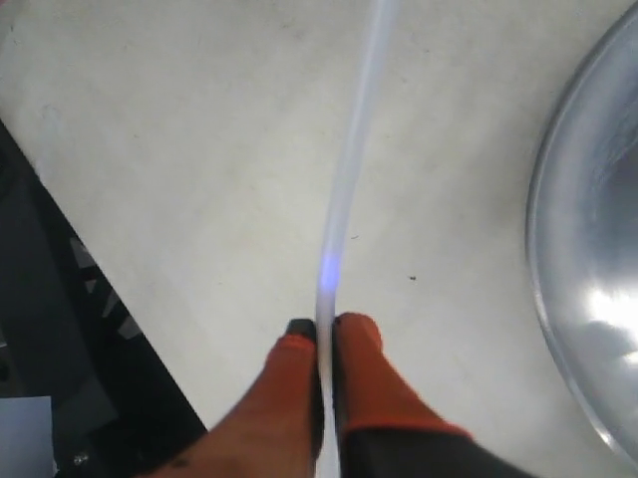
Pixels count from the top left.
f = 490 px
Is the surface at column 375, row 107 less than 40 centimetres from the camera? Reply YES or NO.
YES

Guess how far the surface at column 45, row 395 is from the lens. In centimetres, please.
Roughly 42.0 centimetres.

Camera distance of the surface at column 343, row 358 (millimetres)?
It's about 91 millimetres away.

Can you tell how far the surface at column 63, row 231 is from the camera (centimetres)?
That's 42.4 centimetres.

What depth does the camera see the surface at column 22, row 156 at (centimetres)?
Around 44.7 centimetres.

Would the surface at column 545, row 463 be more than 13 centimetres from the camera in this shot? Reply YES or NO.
YES

